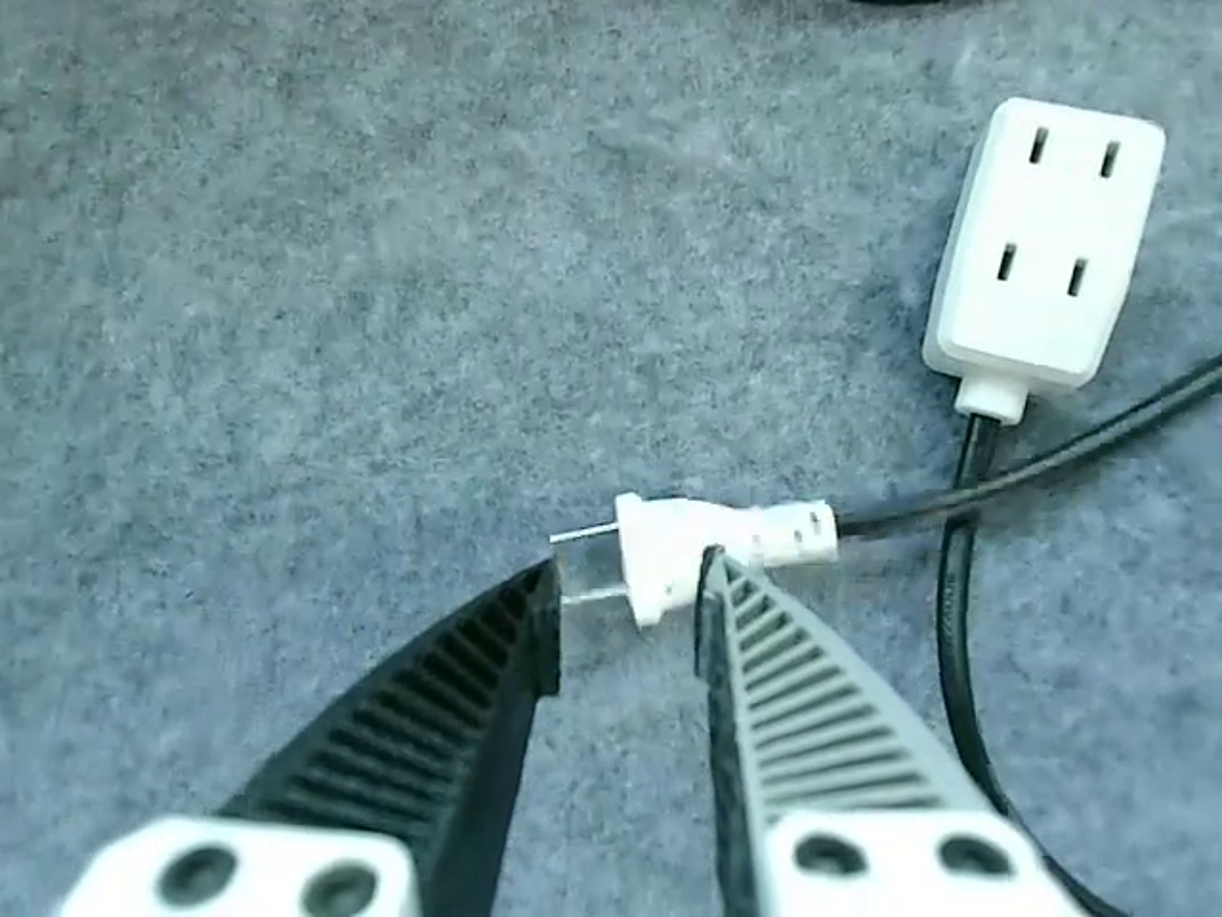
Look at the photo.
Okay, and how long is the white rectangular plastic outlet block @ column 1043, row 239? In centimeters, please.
5.7 cm
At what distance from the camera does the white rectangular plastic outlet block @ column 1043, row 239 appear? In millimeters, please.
153 mm
